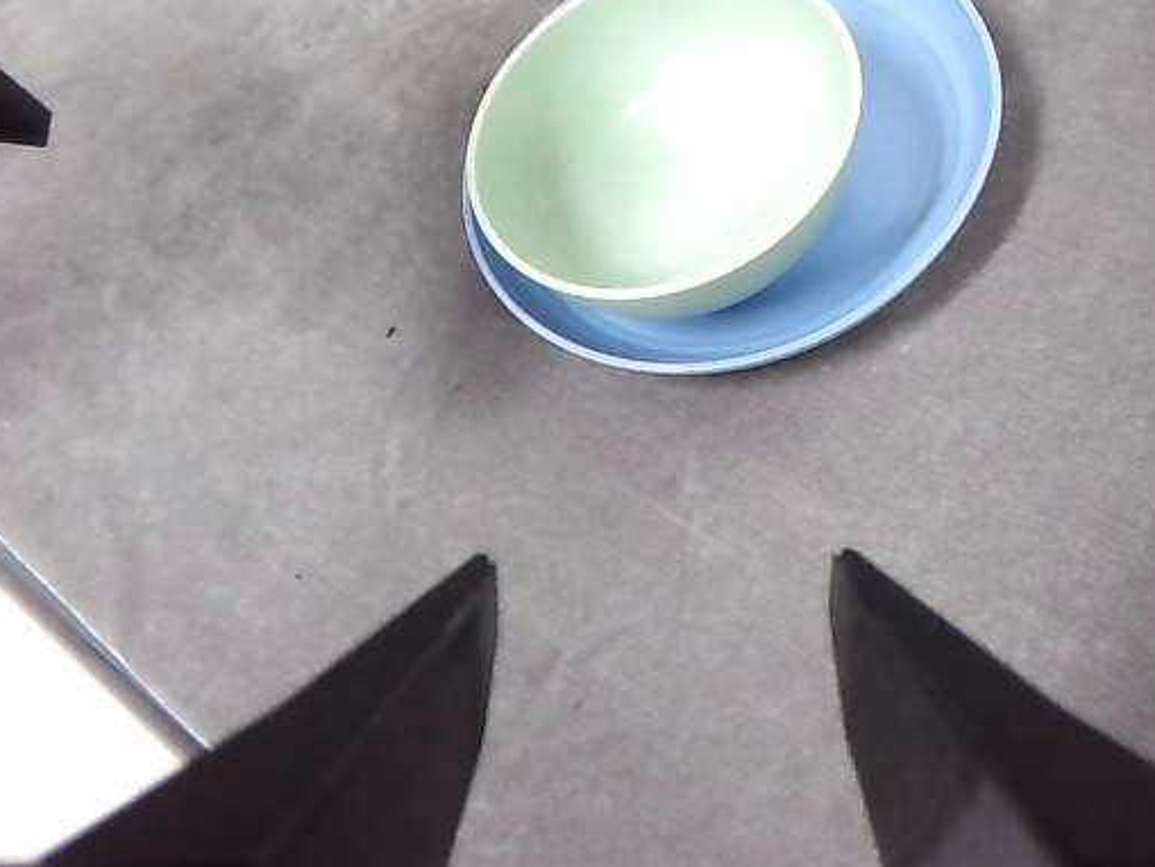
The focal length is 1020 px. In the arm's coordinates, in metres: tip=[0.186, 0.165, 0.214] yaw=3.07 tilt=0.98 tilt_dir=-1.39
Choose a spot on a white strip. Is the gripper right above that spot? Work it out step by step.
White strip: at (7, 709)
Going straight down, the gripper lands at: (899, 811)
Offset right in the image ≈ -0.315 m
Offset up in the image ≈ 0.042 m
Image right, in the arm's axes = (cos(yaw), sin(yaw)) = (cos(3.07), sin(3.07)) = (-0.997, 0.072)
Image up, in the arm's axes = (-sin(yaw), cos(yaw)) = (-0.072, -0.997)
Move = offset right · image right + offset up · image up = -0.315 · (-0.997, 0.072) + 0.042 · (-0.072, -0.997) = (0.311, -0.065) m
Target = tip + move = (0.186, 0.165) + (0.311, -0.065) = (0.497, 0.100) m
Distance to move = √(0.311² + (-0.065)²) = 0.318 m
Lined up (within 0.02 m)? 0.318 ≥ 0.02, so no
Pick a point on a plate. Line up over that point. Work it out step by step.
Plate: at (936, 96)
Going straight down, the gripper lands at: (899, 811)
Offset right in the image ≈ 0.042 m
Offset up in the image ≈ 0.236 m
Image right, in the arm's axes = (cos(yaw), sin(yaw)) = (cos(3.07), sin(3.07)) = (-0.997, 0.072)
Image up, in the arm's axes = (-sin(yaw), cos(yaw)) = (-0.072, -0.997)
Move = offset right · image right + offset up · image up = 0.042 · (-0.997, 0.072) + 0.236 · (-0.072, -0.997) = (-0.059, -0.232) m
Target = tip + move = (0.186, 0.165) + (-0.059, -0.232) = (0.127, -0.067) m
Distance to move = √((-0.059)² + (-0.232)²) = 0.239 m
Lined up before moving (within 0.02 m)? 0.239 ≥ 0.02, so no
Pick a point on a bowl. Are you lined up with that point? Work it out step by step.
Bowl: at (663, 128)
Going straight down, the gripper lands at: (899, 811)
Offset right in the image ≈ -0.058 m
Offset up in the image ≈ 0.239 m
Image right, in the arm's axes = (cos(yaw), sin(yaw)) = (cos(3.07), sin(3.07)) = (-0.997, 0.072)
Image up, in the arm's axes = (-sin(yaw), cos(yaw)) = (-0.072, -0.997)
Move = offset right · image right + offset up · image up = -0.058 · (-0.997, 0.072) + 0.239 · (-0.072, -0.997) = (0.041, -0.242) m
Target = tip + move = (0.186, 0.165) + (0.041, -0.242) = (0.227, -0.077) m
Distance to move = √(0.041² + (-0.242)²) = 0.245 m
Lined up (within 0.02 m)? 0.245 ≥ 0.02, so no
